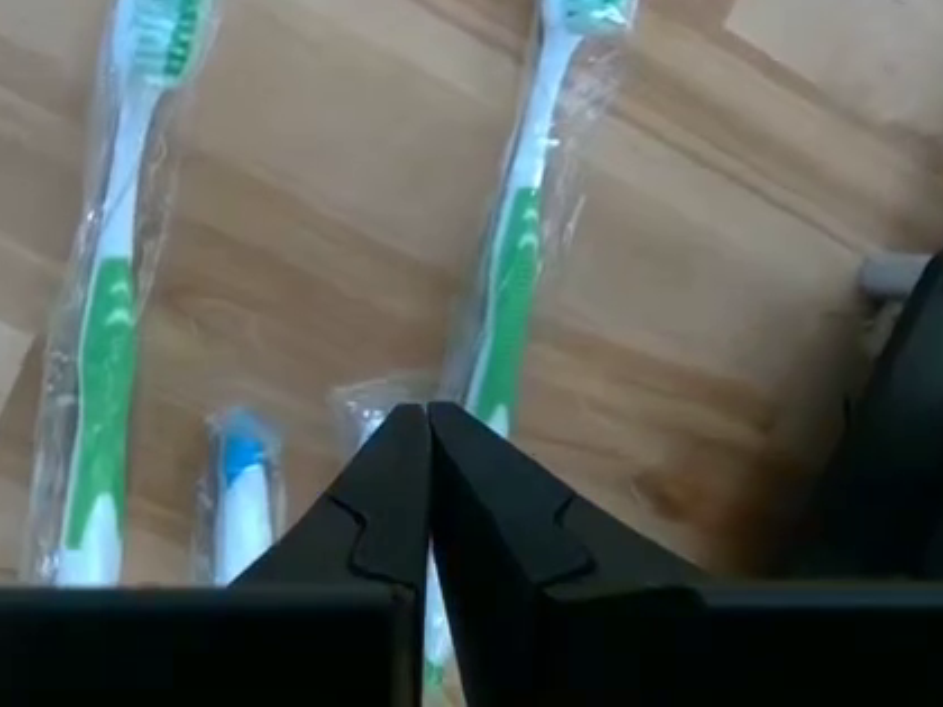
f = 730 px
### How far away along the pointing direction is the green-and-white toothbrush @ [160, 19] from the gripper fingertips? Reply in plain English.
To be level with the green-and-white toothbrush @ [160, 19], the gripper must still advance 5.3 cm.

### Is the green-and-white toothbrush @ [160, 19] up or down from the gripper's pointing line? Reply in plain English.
In gripper coordinates, pointing straight at the green-and-white toothbrush @ [160, 19] requires the gripper to move up.

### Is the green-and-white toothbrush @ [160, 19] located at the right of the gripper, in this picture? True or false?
false

